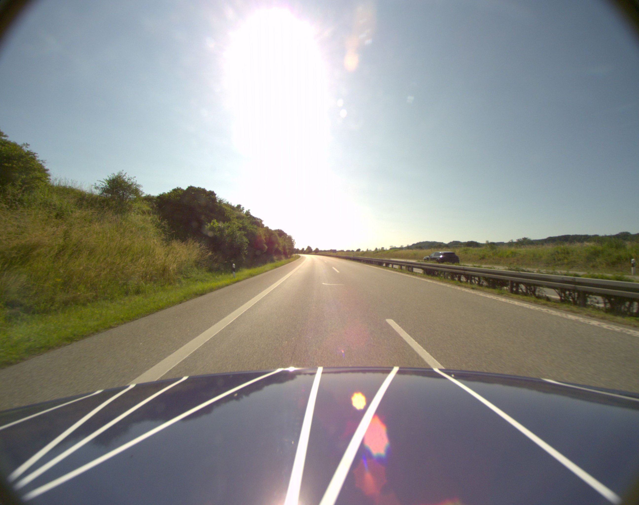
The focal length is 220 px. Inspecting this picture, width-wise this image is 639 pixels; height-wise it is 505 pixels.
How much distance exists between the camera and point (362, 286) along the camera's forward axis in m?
10.6

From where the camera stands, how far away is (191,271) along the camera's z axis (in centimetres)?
1542

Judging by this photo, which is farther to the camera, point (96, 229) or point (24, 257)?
point (96, 229)

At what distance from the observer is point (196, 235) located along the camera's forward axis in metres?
22.3

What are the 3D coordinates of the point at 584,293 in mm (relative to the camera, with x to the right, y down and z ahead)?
(6002, 876, 5099)

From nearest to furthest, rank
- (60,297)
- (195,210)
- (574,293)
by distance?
1. (574,293)
2. (60,297)
3. (195,210)

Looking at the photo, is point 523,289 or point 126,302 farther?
point 126,302

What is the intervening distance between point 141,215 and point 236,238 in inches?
321

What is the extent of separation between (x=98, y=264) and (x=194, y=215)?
51.5ft

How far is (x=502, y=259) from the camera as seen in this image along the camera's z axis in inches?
1127

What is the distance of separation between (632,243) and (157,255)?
37.6 meters

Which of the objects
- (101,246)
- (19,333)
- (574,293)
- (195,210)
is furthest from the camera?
(195,210)

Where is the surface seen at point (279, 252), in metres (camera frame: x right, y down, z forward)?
(-10.31, -0.52, 56.13)

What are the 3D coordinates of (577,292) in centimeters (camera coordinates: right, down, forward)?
(599, 88, 524)

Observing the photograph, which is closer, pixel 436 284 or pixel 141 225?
pixel 436 284

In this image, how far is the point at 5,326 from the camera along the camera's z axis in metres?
5.99

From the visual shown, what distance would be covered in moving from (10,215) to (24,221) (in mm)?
648

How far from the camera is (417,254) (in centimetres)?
5329

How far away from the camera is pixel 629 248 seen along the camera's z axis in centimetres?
1960

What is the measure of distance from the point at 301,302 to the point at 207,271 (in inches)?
508

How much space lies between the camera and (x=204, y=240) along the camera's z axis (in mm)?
21726

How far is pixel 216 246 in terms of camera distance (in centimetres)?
2262

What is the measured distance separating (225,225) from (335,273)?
1319 centimetres
